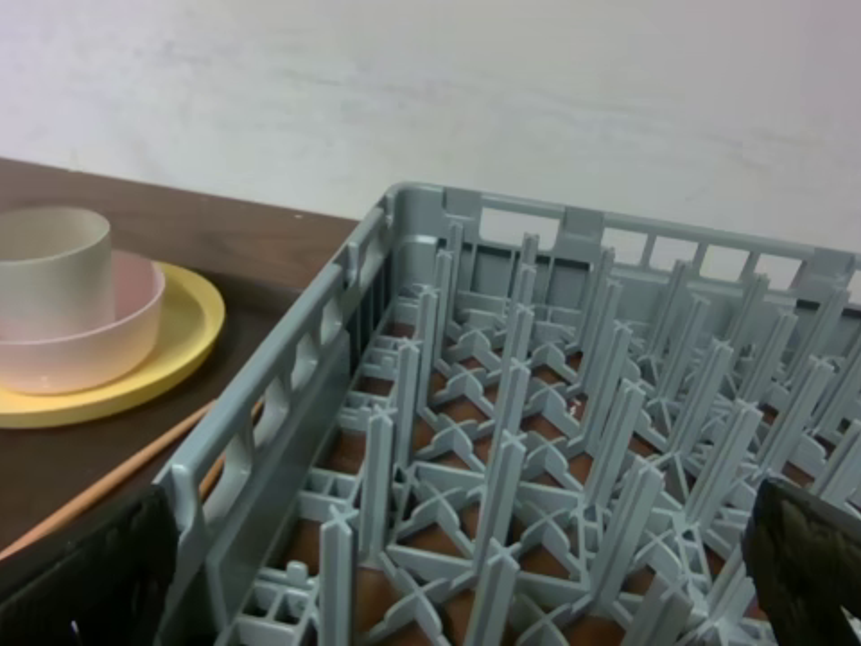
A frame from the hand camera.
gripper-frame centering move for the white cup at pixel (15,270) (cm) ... left: 22.2 and down: 2.7
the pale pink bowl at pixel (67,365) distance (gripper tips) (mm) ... 314
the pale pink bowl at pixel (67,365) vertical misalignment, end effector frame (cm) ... down: 8.6
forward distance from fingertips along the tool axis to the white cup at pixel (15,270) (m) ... 0.203
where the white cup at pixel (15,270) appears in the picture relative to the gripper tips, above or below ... above
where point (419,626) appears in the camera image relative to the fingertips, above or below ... below
